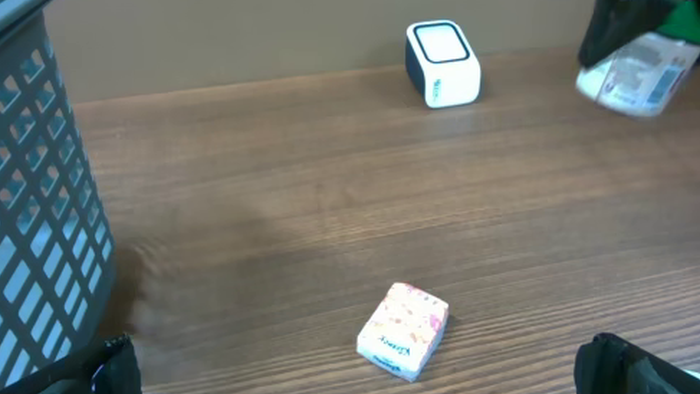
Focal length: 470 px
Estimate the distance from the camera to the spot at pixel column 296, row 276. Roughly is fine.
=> 0.47 m.
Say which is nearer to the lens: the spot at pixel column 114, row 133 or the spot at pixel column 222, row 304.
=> The spot at pixel column 222, row 304.
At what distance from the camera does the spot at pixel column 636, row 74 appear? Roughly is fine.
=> 0.32 m.
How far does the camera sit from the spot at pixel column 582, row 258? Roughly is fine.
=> 0.48 m.
